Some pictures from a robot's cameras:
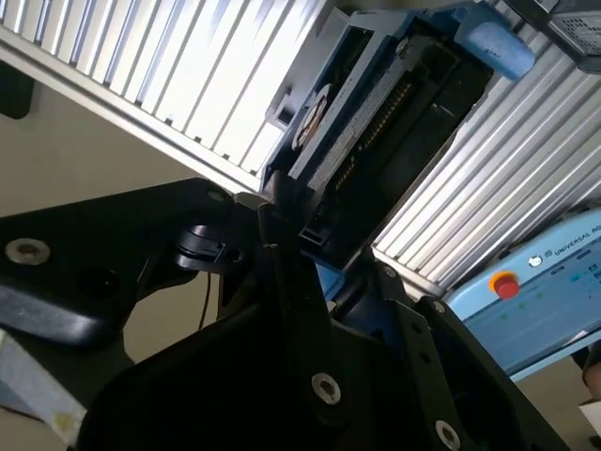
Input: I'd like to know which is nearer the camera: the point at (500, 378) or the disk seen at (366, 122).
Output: The point at (500, 378)
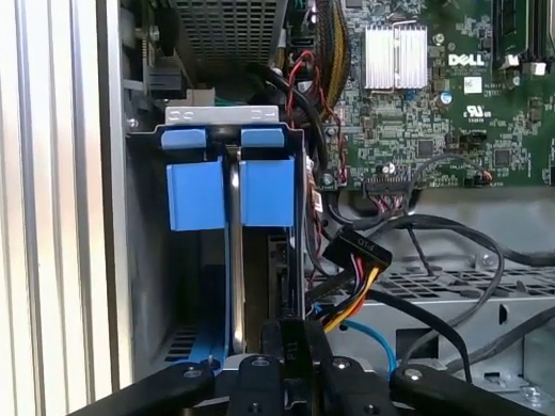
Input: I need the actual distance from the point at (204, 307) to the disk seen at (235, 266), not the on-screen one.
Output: 13.1 cm
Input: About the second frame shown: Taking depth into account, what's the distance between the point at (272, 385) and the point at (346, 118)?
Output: 23.7 cm
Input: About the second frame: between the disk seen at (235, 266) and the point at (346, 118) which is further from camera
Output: The point at (346, 118)
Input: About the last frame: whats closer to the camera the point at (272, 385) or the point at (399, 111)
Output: The point at (272, 385)
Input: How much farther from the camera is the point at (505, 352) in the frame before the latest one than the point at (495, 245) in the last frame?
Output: 26.1 cm
